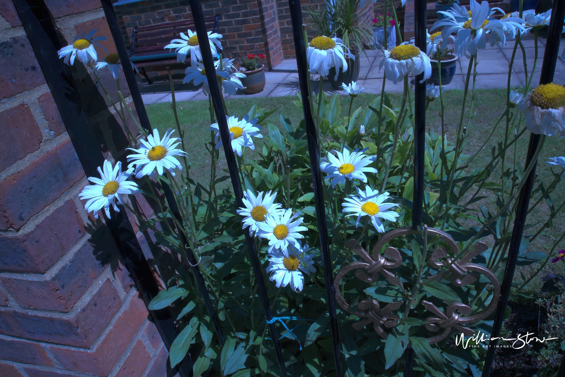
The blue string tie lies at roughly 25.9 inches from the camera.
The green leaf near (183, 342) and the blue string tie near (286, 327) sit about 7.4 inches from each other.
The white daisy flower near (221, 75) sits 23.0 inches from the camera.
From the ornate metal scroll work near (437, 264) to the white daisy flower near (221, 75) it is 14.7 inches.
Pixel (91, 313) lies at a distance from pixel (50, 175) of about 8.2 inches.
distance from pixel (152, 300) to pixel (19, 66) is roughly 15.6 inches
